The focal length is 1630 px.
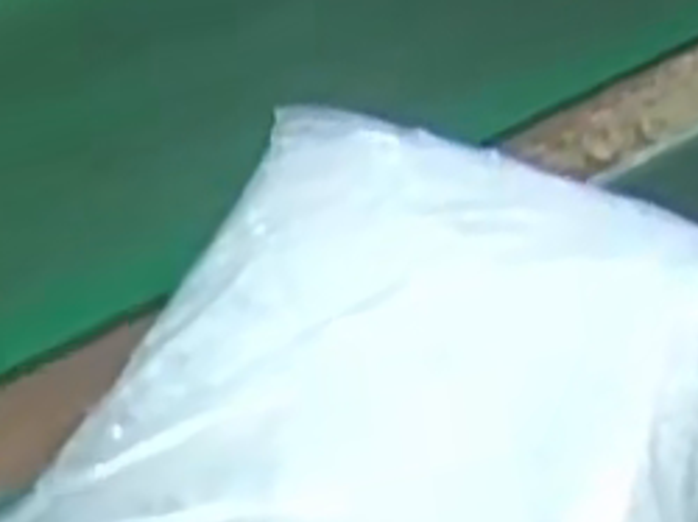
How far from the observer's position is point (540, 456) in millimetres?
447

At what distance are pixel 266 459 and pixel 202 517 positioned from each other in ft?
0.08

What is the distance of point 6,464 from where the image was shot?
49.2 cm

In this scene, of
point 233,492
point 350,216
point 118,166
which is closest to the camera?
point 233,492

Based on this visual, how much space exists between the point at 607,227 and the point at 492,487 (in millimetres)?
102

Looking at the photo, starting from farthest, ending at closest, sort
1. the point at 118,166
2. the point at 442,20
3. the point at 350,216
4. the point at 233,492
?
the point at 442,20 → the point at 118,166 → the point at 350,216 → the point at 233,492

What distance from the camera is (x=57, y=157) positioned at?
0.62 meters

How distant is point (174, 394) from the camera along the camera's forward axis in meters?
0.47

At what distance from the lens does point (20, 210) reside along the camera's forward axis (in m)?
0.60

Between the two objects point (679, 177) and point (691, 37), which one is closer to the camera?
point (679, 177)

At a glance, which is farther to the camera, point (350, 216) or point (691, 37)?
point (691, 37)

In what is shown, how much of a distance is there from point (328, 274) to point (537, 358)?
0.220 ft

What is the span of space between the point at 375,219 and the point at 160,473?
0.10 metres

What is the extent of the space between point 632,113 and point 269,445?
0.28 meters

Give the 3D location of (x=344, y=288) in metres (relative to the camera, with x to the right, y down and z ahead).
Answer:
(-0.001, 0.008, 0.477)

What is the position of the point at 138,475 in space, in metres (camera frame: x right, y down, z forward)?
(-0.058, 0.059, 0.450)

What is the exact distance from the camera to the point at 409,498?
1.454ft

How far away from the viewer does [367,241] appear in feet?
1.61

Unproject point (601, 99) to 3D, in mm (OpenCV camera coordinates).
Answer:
(104, -66, 670)

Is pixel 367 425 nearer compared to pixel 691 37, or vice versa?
pixel 367 425

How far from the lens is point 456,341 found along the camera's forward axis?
0.46 m

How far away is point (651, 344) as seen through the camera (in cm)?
47.3

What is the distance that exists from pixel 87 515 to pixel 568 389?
0.449 feet
